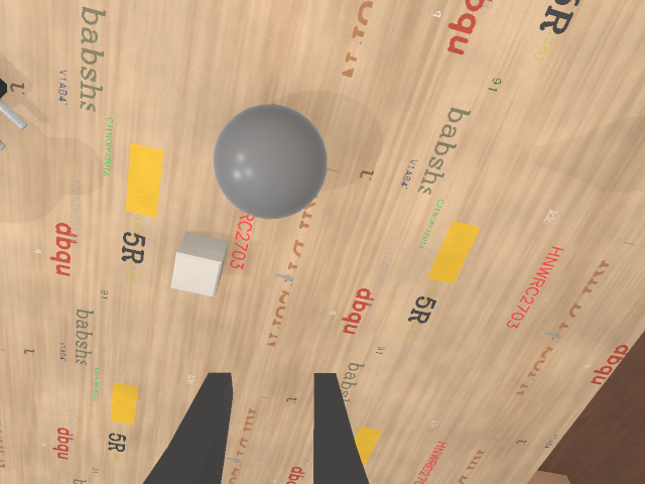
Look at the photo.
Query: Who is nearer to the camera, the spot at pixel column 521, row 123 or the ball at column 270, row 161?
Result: the ball at column 270, row 161
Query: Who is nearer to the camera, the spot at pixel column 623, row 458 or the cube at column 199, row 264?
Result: the cube at column 199, row 264
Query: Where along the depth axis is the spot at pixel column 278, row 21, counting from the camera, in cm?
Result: about 24.5 cm
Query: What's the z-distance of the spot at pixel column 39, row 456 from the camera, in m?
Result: about 0.415 m
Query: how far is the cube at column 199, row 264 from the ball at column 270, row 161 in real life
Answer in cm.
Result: about 9.2 cm
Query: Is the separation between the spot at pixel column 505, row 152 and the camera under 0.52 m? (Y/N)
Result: Y
